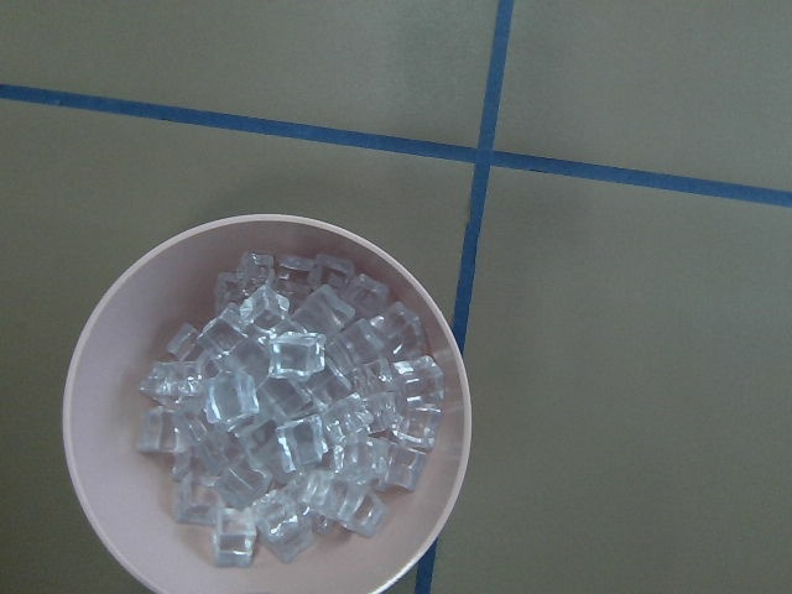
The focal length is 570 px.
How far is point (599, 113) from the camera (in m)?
0.380
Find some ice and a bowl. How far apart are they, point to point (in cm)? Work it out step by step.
Ice: pixel (235, 531), depth ≈ 32.1 cm
Bowl: pixel (125, 488), depth ≈ 31.2 cm
Offset in the image plane ≈ 6.4 cm
Depth offset = 32.1 - 31.2 = 0.9 cm
Straight-line distance = √(offset in the image plane² + depth offset²) = √(6.4² + 0.9²) = 6.5 cm
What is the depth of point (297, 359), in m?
0.320
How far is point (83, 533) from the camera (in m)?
0.376
